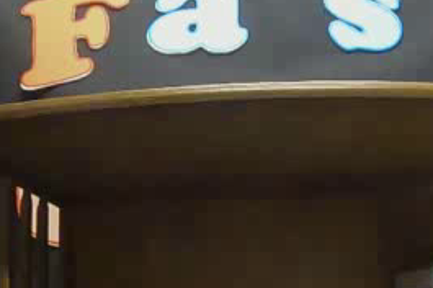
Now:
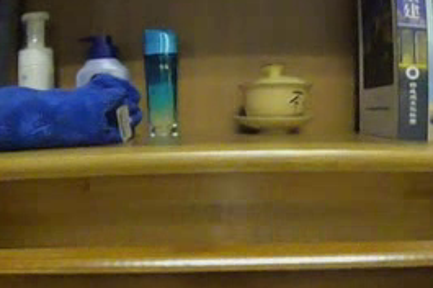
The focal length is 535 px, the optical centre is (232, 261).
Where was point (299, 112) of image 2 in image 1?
out of view
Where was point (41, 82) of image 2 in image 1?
out of view
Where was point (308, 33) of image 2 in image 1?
out of view
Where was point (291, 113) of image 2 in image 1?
out of view
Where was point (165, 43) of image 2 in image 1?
out of view
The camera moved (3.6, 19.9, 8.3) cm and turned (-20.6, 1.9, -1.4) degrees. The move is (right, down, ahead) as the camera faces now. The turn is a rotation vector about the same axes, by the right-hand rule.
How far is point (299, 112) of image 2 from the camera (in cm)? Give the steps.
Match in image 1: out of view, so can't triangulate
Depth by eye ≈ 58.1 cm
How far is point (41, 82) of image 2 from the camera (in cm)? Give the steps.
Match in image 1: out of view, so can't triangulate
Depth by eye ≈ 61.1 cm
